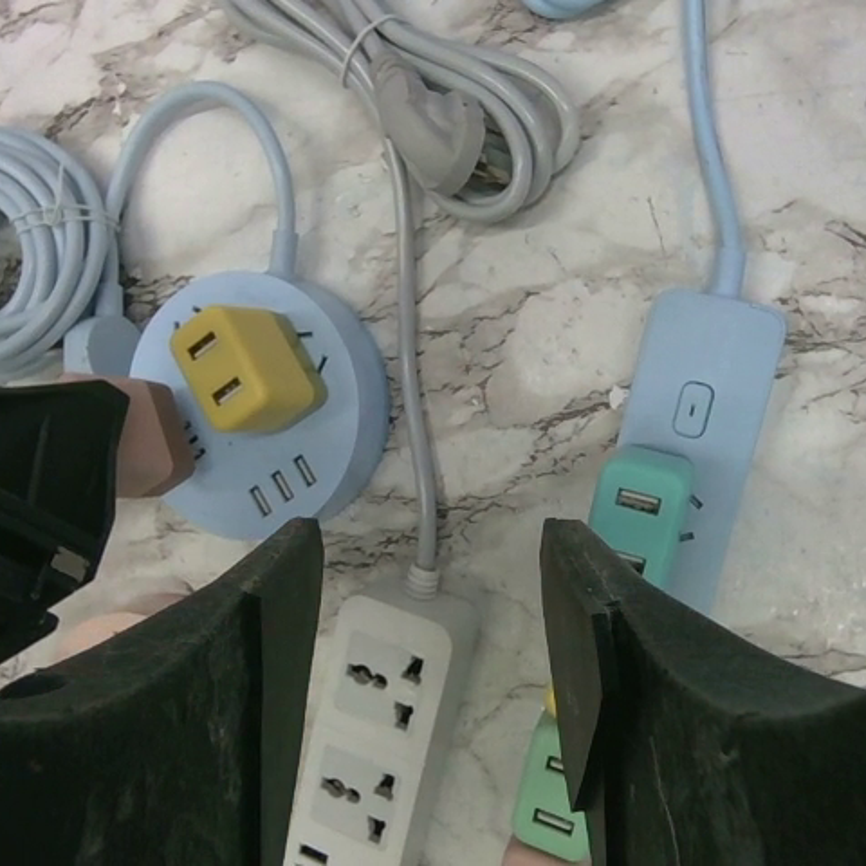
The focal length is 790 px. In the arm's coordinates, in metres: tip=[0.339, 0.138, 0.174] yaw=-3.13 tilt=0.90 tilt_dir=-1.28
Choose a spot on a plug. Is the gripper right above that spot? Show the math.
Plug: pixel (242, 359)
Where the gripper would land: (582, 477)
Gap right in the picture ≈ -0.101 m
Gap up in the picture ≈ 0.043 m
Picture right, in the arm's axes = (cos(yaw), sin(yaw)) = (cos(-3.13), sin(-3.13)) = (-1.000, -0.012)
Picture up, in the arm's axes = (-sin(yaw), cos(yaw)) = (0.012, -1.000)
Move = gap right × picture right + gap up × picture up = -0.101 × (-1.000, -0.012) + 0.043 × (0.012, -1.000) = (0.102, -0.042) m
Target = tip + move = (0.339, 0.138) + (0.102, -0.042) = (0.441, 0.096) m
Distance to move = √(0.102² + (-0.042)²) = 0.110 m
Lined up (within 0.02 m)? 0.110 ≥ 0.02, so no
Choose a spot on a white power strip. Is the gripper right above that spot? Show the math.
White power strip: pixel (403, 644)
Where the gripper would land: (582, 477)
Gap right in the picture ≈ -0.063 m
Gap up in the picture ≈ -0.062 m
Picture right, in the arm's axes = (cos(yaw), sin(yaw)) = (cos(-3.13), sin(-3.13)) = (-1.000, -0.012)
Picture up, in the arm's axes = (-sin(yaw), cos(yaw)) = (0.012, -1.000)
Move = gap right × picture right + gap up × picture up = -0.063 × (-1.000, -0.012) + (-0.062) × (0.012, -1.000) = (0.062, 0.063) m
Target = tip + move = (0.339, 0.138) + (0.062, 0.063) = (0.401, 0.201) m
Distance to move = √(0.062² + 0.063²) = 0.088 m
Lined up (within 0.02 m)? 0.088 ≥ 0.02, so no
